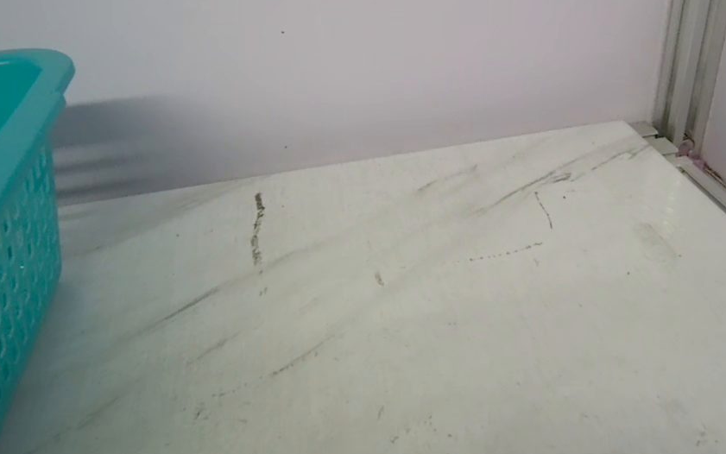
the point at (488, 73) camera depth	16.4 inches.
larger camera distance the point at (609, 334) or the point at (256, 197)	The point at (256, 197).
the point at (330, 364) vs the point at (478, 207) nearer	The point at (330, 364).
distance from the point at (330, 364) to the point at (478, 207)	5.4 inches.
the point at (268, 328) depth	11.6 inches.
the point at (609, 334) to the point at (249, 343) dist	6.6 inches.
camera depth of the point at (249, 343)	11.3 inches.
